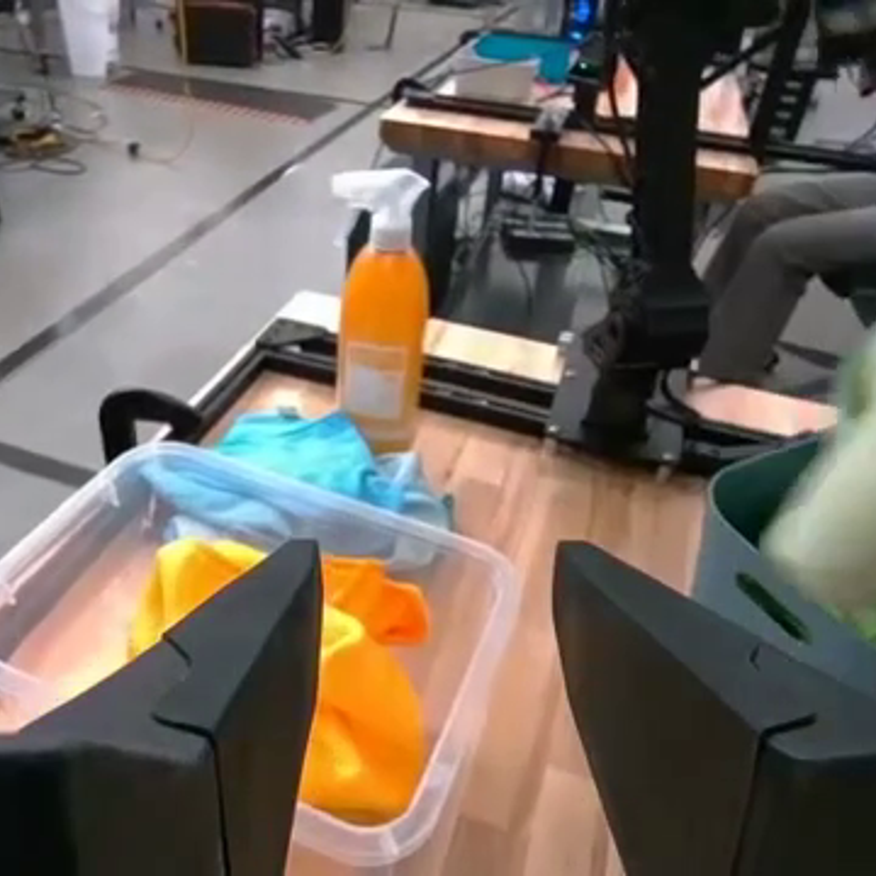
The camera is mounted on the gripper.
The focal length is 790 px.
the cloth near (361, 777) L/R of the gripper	left
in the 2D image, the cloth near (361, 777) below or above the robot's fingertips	below
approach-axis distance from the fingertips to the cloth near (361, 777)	21.1 centimetres
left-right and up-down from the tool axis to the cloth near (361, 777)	left by 1.8 centimetres and down by 23.0 centimetres
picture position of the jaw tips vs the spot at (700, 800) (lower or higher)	higher
